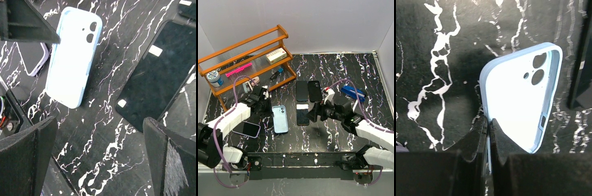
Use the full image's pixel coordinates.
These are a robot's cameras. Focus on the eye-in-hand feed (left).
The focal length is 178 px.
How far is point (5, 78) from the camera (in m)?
0.490
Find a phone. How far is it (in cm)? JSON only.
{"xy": [163, 73], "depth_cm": 23.4}
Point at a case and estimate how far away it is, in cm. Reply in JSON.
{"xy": [74, 57], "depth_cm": 28.6}
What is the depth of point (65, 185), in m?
0.307
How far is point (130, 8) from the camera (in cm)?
28.2
